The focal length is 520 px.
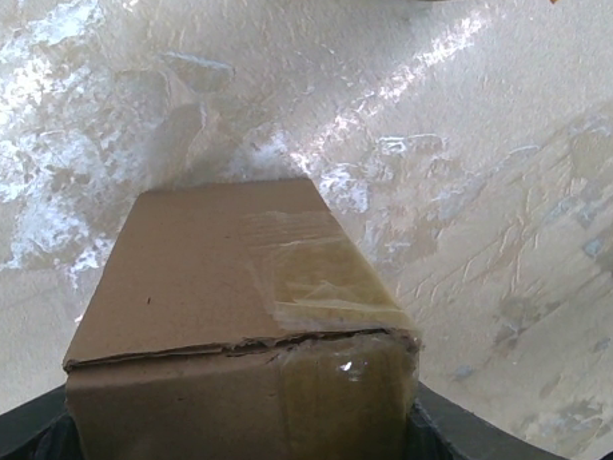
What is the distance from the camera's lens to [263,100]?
17.4 cm

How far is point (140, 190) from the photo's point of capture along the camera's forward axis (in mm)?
176

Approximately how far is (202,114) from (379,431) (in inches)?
4.63

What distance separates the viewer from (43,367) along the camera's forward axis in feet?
0.627

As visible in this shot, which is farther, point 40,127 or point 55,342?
point 55,342

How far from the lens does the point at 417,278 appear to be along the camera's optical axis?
0.210m

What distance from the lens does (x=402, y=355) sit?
8.9 centimetres

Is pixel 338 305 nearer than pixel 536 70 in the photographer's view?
Yes

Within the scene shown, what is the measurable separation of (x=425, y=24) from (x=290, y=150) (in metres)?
0.059

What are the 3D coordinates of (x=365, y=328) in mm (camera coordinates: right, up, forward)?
(10, -17, 89)

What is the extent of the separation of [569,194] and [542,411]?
0.111 metres

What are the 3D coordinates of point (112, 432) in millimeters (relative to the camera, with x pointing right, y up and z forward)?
(-33, -35, 85)

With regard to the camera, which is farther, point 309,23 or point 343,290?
point 309,23

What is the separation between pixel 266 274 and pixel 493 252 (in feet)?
0.435

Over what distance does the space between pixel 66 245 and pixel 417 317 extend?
139 millimetres

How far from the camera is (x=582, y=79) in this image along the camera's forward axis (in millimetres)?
193

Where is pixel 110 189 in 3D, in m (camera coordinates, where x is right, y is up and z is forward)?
(-0.066, 0.014, 0.173)

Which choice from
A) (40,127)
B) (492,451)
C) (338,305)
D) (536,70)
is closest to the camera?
(492,451)

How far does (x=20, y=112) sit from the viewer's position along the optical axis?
0.160 meters

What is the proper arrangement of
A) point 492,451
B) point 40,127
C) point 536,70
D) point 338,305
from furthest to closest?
point 536,70
point 40,127
point 338,305
point 492,451

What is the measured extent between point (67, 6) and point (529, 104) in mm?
156

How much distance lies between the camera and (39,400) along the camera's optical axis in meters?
0.093

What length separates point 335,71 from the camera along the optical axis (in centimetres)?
17.5
